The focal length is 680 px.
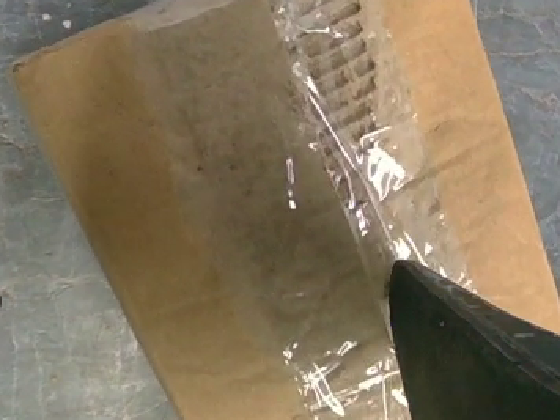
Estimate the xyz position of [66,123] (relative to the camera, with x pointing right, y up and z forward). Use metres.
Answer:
(-0.045, 0.018, 0.140)

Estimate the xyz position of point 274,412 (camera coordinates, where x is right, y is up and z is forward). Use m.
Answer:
(-0.002, -0.047, 0.158)

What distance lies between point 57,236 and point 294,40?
14.1 centimetres

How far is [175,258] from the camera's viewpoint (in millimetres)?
148

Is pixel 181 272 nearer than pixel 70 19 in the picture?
Yes

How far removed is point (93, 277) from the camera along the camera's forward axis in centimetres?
25.0

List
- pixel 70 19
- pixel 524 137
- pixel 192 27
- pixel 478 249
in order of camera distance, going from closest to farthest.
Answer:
pixel 192 27 → pixel 478 249 → pixel 70 19 → pixel 524 137

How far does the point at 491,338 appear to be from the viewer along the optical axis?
104 mm

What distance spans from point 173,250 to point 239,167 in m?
0.024

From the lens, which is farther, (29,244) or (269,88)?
(29,244)

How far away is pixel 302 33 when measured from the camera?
0.138m

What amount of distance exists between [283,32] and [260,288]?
0.179 ft

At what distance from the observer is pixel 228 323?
152 mm

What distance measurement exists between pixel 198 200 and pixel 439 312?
2.11 inches

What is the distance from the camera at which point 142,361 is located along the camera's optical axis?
265mm

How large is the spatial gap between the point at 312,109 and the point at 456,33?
0.132ft

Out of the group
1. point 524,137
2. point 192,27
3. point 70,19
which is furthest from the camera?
point 524,137

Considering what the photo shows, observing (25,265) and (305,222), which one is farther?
(25,265)

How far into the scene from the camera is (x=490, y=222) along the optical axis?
16.8 cm

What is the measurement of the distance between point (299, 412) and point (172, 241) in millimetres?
50

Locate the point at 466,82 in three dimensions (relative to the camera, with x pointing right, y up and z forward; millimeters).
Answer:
(41, 29, 158)

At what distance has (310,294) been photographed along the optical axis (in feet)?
0.495

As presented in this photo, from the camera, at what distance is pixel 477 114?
161mm
